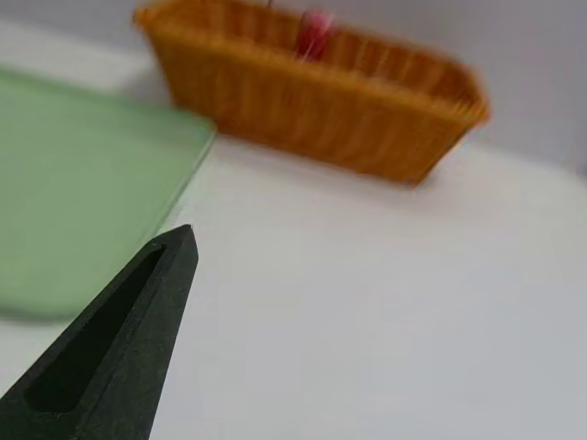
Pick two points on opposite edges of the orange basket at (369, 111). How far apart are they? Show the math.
True size ≈ 25.0 cm
Opposite edges: (149, 41), (466, 131)
Size in pixels = √((466 - 149)² + (131 - 41)²) = 330 px
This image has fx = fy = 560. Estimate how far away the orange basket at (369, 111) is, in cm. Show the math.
Depth = focal length · true size / size in pixels = 560 · 25.0 / 330 = 42.4 cm
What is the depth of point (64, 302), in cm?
27.1
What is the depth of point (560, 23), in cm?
57.9
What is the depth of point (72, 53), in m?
0.534
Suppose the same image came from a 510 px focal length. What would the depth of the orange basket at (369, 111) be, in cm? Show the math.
Depth = focal length · true size / size in pixels = 510 · 25.0 / 330 = 38.6 cm
